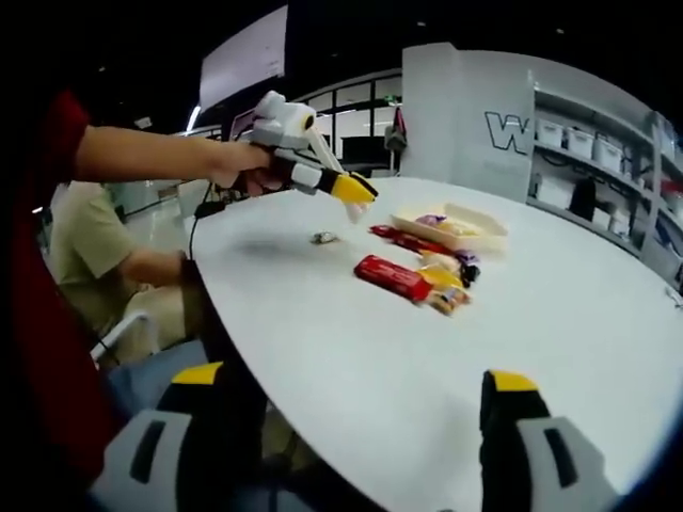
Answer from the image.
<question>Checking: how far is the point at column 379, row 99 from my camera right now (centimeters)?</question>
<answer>approx. 286.3 centimeters</answer>
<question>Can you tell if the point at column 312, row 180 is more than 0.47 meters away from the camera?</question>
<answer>nope</answer>
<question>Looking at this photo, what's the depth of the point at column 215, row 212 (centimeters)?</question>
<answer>approx. 52.1 centimeters</answer>
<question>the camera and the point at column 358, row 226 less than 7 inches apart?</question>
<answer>nope</answer>
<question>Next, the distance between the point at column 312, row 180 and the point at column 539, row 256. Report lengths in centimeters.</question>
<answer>approx. 40.3 centimeters</answer>
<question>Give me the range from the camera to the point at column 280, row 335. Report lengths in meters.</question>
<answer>approx. 0.164 meters</answer>
